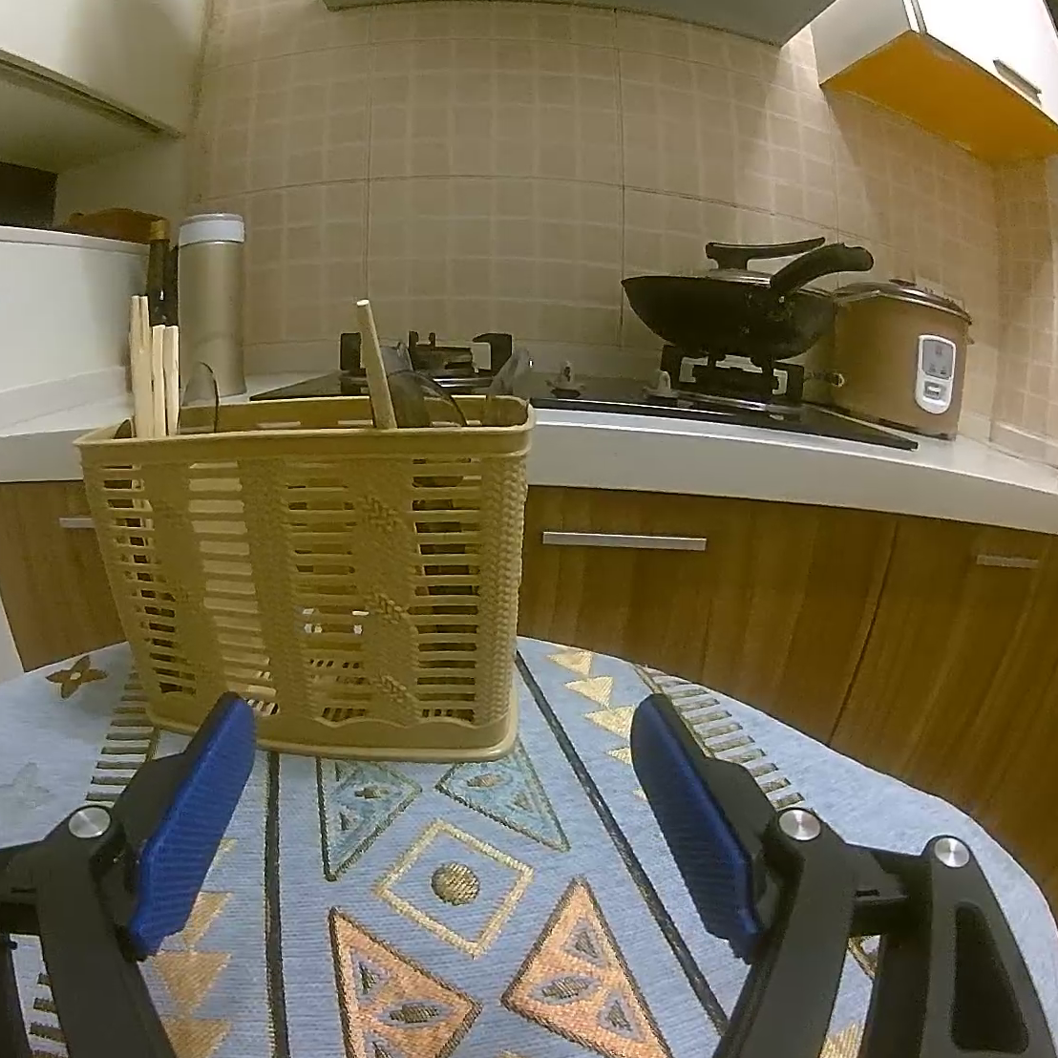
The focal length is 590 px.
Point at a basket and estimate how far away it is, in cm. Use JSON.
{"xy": [325, 567], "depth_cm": 21.5}
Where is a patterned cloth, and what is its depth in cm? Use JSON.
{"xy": [420, 968], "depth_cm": 15.6}
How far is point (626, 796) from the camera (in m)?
0.226
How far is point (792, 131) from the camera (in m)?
0.756
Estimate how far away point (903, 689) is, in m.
0.529
